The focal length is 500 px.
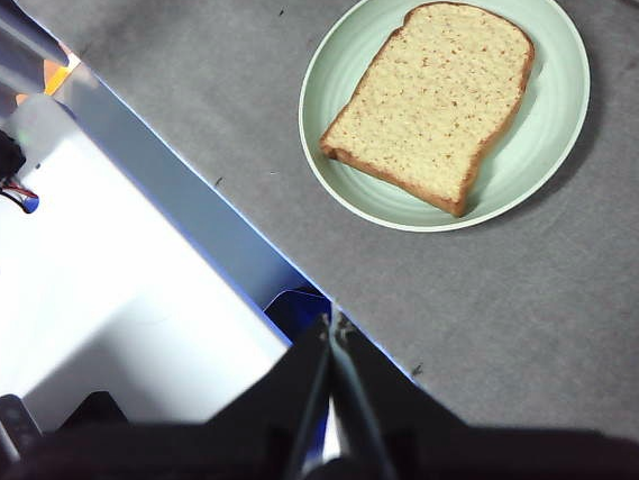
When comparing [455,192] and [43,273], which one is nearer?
[455,192]

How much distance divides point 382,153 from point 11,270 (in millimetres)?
355

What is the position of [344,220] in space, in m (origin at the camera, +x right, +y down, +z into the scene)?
(0.019, -0.015, 0.383)

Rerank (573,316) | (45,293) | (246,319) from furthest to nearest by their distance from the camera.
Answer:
(45,293) → (246,319) → (573,316)

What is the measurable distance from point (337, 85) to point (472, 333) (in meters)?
0.210

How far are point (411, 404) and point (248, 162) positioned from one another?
1.164ft

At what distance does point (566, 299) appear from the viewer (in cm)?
31.9

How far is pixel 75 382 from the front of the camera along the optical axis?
0.422m

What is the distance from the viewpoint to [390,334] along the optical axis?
0.352 meters

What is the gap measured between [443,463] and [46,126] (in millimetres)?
544

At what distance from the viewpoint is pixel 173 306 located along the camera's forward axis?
40.9 centimetres

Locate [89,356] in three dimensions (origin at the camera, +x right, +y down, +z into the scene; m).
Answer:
(-0.188, 0.095, 0.423)

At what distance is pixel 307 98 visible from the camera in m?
0.384

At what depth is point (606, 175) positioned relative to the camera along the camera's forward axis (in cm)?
32.5

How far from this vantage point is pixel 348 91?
15.57 inches

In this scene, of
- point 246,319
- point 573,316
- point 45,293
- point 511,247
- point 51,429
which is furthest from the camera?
point 45,293

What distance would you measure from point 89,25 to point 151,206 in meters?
0.224

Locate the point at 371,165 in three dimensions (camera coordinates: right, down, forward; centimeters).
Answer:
(3.7, -5.3, 35.7)

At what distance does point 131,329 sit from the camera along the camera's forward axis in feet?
1.366

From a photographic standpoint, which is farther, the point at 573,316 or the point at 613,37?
the point at 613,37

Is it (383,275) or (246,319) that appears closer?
(383,275)

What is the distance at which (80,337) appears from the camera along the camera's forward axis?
43.0 cm

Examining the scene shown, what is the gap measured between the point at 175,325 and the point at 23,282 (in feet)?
0.542
